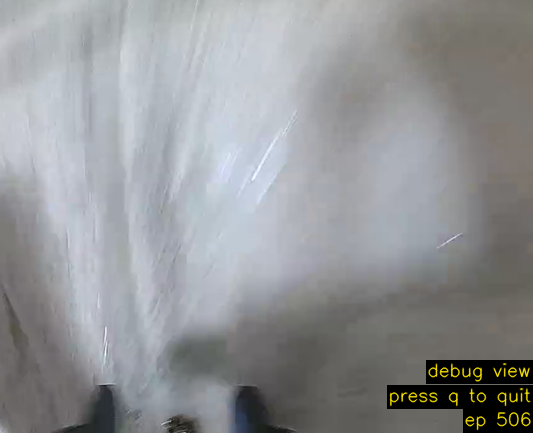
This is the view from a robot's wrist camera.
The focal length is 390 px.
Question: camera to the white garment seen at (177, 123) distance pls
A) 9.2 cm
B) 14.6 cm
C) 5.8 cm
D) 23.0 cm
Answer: A) 9.2 cm

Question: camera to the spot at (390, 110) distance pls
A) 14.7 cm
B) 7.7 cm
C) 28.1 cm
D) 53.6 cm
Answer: B) 7.7 cm

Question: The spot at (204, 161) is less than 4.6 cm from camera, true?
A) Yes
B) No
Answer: B) No

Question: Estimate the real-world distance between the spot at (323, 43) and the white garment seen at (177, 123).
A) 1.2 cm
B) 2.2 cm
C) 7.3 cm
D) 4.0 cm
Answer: D) 4.0 cm

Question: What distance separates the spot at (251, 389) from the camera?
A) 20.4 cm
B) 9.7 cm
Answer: B) 9.7 cm

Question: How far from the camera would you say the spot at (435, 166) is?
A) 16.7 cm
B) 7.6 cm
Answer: B) 7.6 cm

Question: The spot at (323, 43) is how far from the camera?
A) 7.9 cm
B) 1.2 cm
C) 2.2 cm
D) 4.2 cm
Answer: A) 7.9 cm

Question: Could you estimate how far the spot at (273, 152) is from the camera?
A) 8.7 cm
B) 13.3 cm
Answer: A) 8.7 cm

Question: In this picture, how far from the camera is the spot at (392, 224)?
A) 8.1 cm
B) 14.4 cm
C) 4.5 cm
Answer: A) 8.1 cm

